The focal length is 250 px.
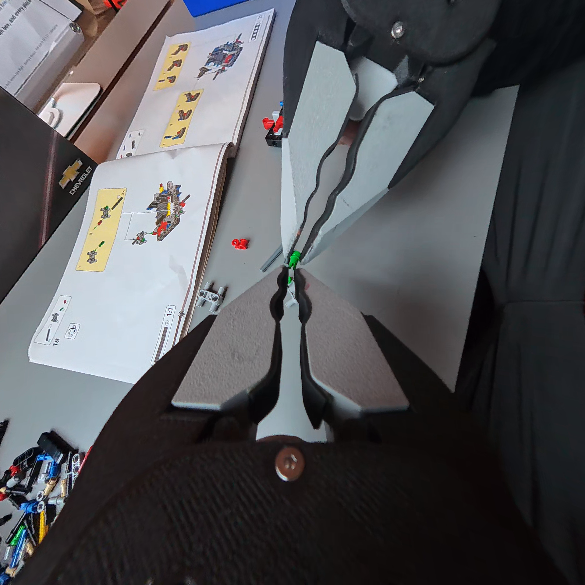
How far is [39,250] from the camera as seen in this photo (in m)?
0.327

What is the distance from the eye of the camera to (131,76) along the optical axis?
42.0cm

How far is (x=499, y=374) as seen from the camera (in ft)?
0.756

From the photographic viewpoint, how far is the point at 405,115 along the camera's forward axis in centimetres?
12.0

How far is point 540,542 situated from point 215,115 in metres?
0.499

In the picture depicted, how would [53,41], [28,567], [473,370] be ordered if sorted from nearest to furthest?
[28,567] → [473,370] → [53,41]

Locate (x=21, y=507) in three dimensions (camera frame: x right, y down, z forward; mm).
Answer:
(-224, 178, 203)

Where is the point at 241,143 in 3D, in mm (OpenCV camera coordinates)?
(-60, -175, 288)

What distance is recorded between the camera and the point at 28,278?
313 millimetres

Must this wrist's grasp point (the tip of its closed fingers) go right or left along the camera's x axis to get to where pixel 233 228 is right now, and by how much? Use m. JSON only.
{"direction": "left", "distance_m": 0.059}

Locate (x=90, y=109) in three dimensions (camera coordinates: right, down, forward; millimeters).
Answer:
(-348, -316, 423)

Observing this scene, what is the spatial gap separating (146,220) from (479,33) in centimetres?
30.2

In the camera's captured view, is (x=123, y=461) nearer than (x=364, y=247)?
Yes

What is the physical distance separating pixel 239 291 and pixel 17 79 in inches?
17.20

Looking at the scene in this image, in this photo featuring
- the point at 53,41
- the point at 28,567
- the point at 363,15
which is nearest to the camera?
the point at 28,567

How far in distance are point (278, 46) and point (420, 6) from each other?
1.048ft

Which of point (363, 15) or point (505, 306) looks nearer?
point (363, 15)

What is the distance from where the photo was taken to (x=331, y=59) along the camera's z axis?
0.113 meters

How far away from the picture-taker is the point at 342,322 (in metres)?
0.092

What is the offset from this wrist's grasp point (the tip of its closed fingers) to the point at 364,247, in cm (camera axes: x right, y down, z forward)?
(6.0, -2.2, 5.1)

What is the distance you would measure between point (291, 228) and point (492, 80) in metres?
0.221

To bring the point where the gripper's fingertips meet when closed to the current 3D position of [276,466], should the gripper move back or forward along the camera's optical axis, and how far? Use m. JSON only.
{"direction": "back", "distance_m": 0.102}

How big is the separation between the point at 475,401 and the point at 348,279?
0.175 m

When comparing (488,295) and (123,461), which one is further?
(488,295)

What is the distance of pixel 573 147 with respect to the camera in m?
0.240

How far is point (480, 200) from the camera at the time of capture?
190 millimetres

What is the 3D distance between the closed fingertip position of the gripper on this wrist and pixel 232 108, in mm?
271
